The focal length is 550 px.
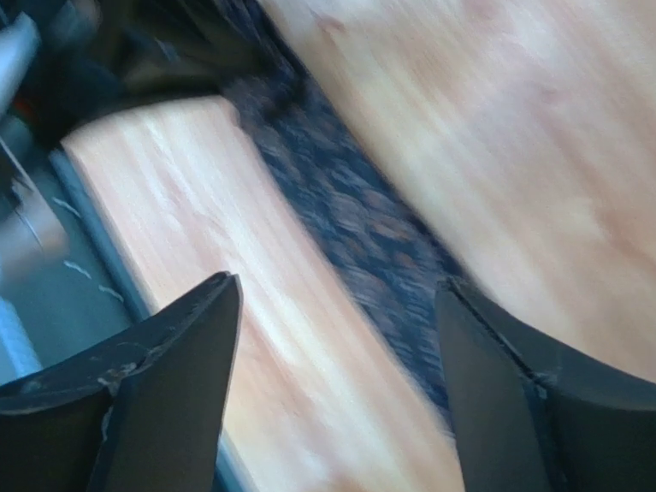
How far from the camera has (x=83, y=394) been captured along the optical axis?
7.1cm

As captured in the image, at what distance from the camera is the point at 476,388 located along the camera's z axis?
0.10 metres

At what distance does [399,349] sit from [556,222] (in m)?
0.09

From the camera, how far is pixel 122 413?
2.92 inches

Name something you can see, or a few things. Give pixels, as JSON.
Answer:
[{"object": "tie", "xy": [349, 213]}]

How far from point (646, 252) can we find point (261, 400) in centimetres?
21.4

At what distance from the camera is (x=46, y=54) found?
0.595 feet

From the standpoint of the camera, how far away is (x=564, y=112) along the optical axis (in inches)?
8.39

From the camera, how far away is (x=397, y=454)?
276 mm

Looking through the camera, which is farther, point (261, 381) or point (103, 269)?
point (103, 269)

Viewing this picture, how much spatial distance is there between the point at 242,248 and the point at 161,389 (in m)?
0.23

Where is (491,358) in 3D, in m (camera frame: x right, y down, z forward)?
(0.027, 0.019, 0.092)

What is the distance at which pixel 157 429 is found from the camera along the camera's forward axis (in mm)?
87

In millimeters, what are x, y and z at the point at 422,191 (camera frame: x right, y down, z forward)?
(43, -25, 250)

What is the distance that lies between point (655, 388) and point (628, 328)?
0.513 ft

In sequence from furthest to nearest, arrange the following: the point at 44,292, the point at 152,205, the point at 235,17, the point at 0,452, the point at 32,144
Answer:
1. the point at 44,292
2. the point at 152,205
3. the point at 235,17
4. the point at 32,144
5. the point at 0,452

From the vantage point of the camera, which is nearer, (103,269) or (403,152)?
(403,152)

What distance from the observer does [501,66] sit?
0.734 feet
